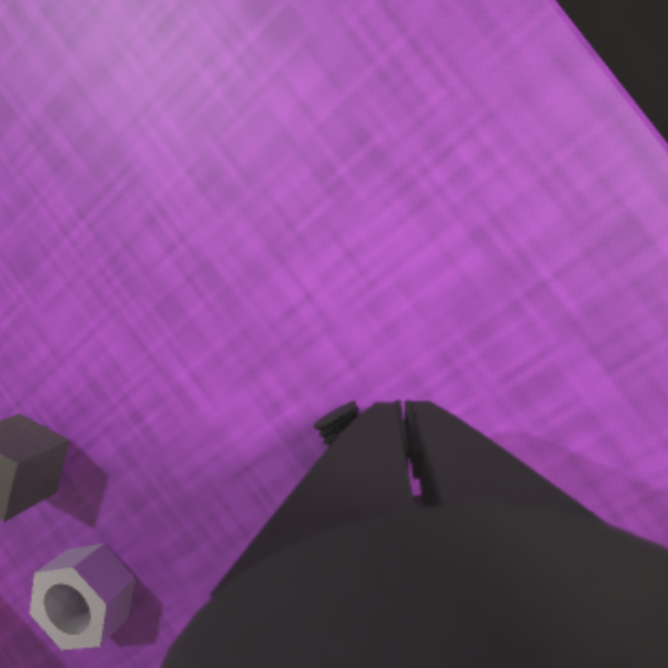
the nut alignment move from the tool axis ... Left 12.5cm, down 10.9cm
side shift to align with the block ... Left 13.3cm
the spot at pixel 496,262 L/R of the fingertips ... Right
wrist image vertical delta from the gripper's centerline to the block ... Down 4.0cm
